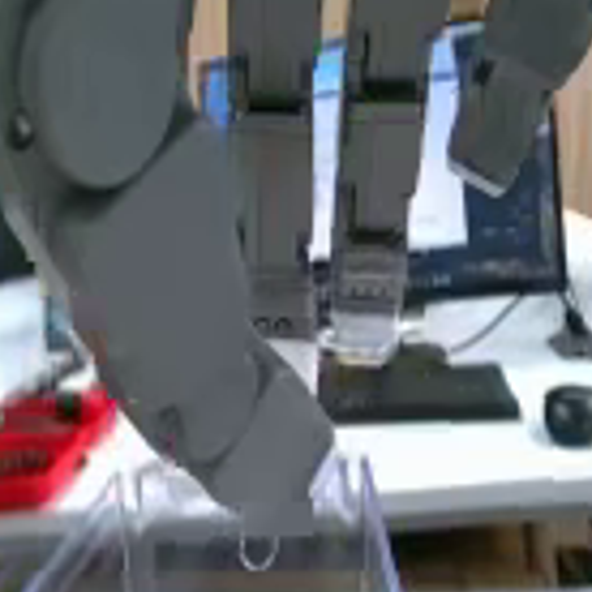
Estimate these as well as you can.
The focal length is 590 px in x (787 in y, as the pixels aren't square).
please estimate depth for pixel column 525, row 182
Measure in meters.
about 0.889 meters
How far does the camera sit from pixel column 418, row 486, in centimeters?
about 55.3 centimeters
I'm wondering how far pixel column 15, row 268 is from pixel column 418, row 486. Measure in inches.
about 34.6 inches
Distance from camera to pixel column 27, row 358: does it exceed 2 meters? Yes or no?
no
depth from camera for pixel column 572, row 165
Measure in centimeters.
about 238.5 centimeters
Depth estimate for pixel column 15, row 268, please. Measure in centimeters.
about 110.7 centimeters
